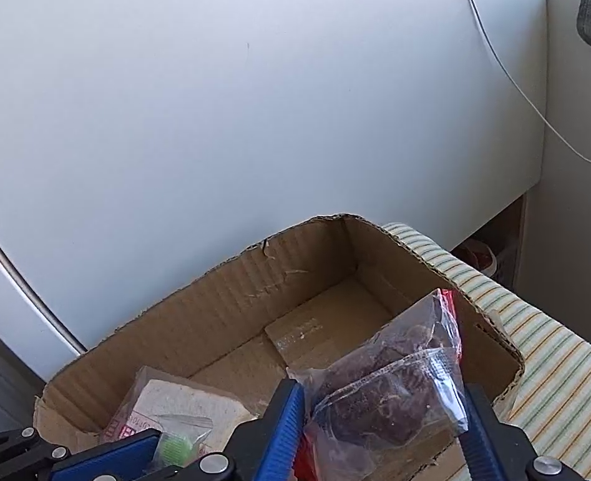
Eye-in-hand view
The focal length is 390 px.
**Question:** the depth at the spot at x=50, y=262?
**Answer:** Approx. 23 centimeters

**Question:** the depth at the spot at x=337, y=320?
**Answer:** Approx. 26 centimeters

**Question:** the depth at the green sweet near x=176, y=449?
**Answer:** Approx. 13 centimeters

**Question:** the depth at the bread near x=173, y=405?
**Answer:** Approx. 20 centimeters

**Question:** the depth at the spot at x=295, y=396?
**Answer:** Approx. 11 centimeters

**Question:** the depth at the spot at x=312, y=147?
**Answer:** Approx. 31 centimeters

